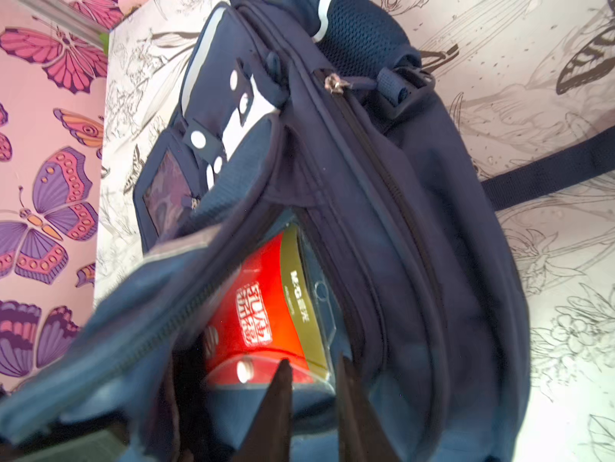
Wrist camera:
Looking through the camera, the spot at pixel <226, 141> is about 23.4 cm away.
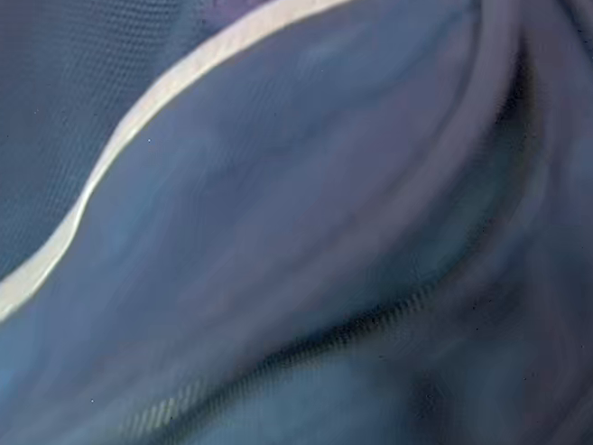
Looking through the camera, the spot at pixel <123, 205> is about 15.0 cm away.
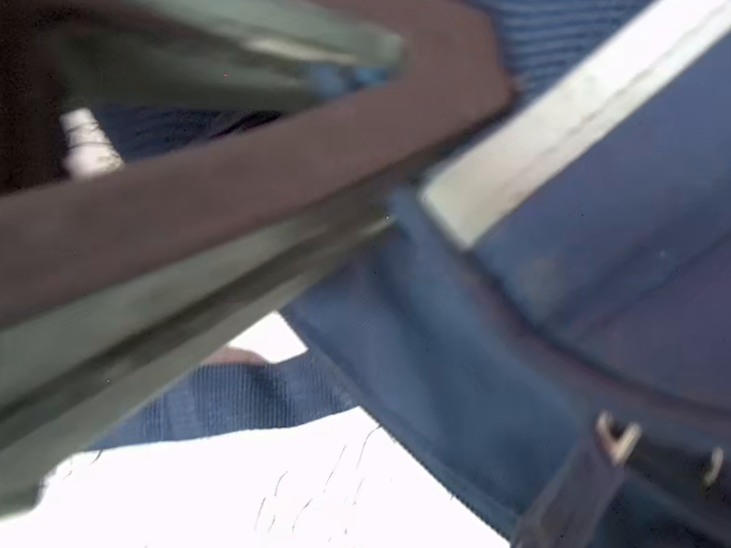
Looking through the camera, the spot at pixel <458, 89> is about 7.9 cm away.
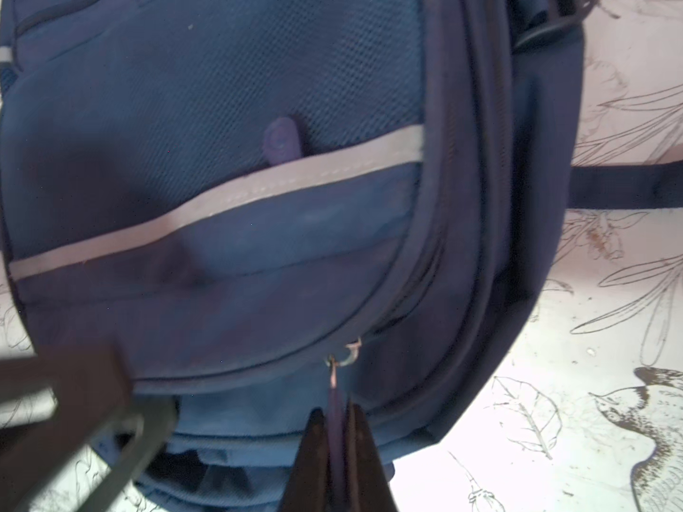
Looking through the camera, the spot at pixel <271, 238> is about 10.1 cm away.
